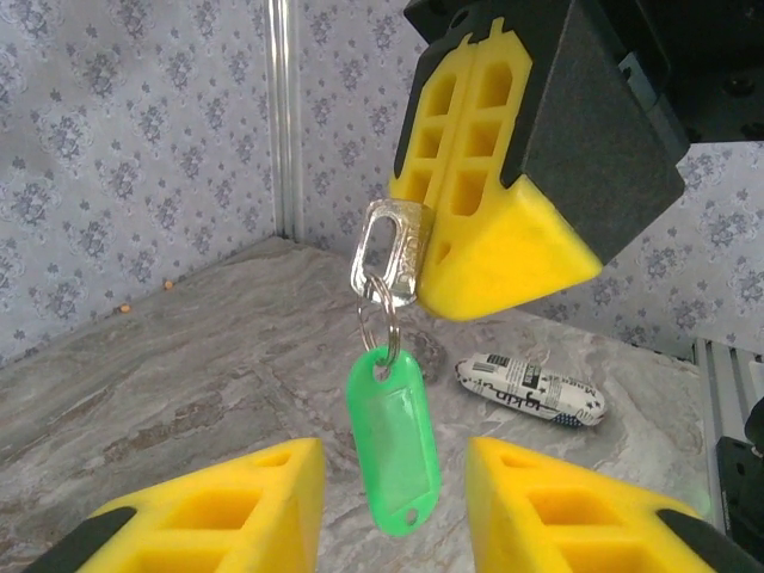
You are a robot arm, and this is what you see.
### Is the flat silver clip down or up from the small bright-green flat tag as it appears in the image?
up

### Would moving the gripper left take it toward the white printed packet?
no

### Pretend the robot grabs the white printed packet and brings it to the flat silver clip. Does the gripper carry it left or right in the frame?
left

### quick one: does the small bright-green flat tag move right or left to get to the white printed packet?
right

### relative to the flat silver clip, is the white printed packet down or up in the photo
down

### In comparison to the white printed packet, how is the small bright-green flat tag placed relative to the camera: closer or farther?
closer

